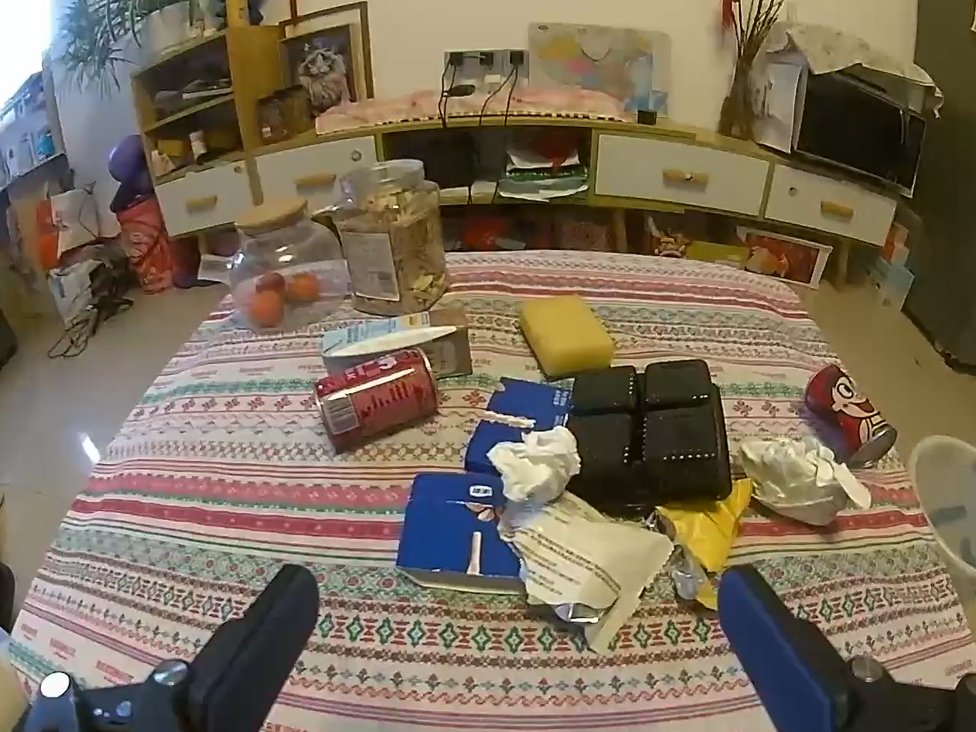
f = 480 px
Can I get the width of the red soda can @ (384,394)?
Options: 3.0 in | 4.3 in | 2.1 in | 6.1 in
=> 2.1 in
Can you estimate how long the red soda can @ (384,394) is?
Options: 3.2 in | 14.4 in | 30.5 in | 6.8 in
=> 3.2 in
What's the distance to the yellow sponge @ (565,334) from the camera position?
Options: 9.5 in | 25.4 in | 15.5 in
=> 15.5 in
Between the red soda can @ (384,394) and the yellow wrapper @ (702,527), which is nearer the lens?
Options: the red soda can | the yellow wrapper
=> the yellow wrapper
